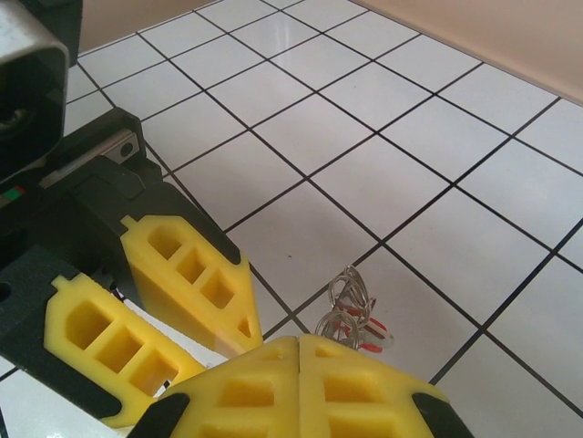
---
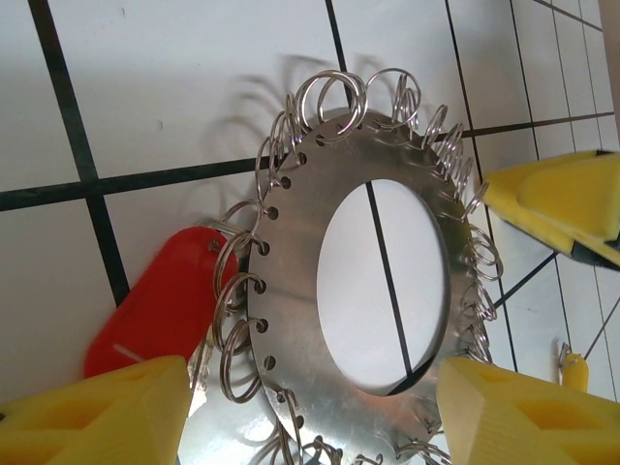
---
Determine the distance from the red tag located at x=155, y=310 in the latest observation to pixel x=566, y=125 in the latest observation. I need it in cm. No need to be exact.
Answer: 38 centimeters
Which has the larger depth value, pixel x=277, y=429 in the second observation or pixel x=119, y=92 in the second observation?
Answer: Pixel x=277, y=429 in the second observation
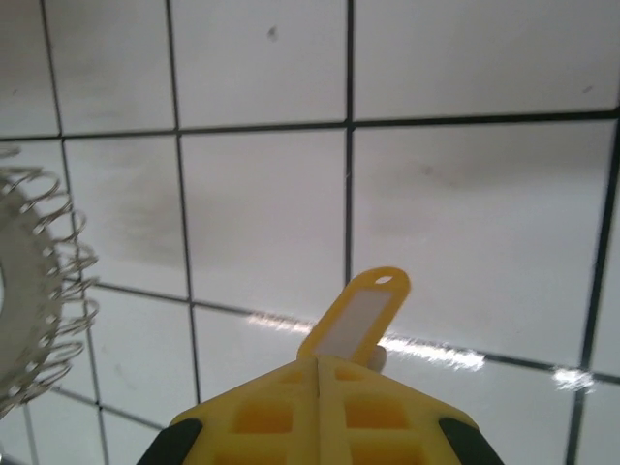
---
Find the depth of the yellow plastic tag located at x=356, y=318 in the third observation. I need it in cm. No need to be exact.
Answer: 18 centimeters
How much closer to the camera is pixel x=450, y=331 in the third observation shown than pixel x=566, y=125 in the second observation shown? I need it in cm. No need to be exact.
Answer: 17 centimeters
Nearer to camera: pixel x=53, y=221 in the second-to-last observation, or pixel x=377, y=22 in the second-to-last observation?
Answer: Pixel x=53, y=221 in the second-to-last observation
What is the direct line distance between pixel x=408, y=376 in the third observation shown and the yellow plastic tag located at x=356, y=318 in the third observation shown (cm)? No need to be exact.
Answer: 4 centimeters
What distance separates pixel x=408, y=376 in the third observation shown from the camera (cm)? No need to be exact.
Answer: 18 centimeters
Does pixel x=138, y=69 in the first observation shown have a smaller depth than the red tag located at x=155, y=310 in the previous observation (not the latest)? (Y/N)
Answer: N
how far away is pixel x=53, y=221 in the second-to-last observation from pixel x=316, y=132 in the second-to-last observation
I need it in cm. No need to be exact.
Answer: 9 centimeters
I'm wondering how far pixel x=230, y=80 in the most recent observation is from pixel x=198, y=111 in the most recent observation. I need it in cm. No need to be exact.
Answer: 3 centimeters
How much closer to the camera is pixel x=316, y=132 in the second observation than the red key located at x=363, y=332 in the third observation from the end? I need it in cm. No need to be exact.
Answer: 13 centimeters
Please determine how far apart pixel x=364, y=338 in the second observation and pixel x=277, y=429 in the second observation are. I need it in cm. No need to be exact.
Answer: 5 centimeters
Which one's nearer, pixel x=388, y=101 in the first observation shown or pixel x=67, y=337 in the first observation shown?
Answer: Pixel x=67, y=337 in the first observation shown
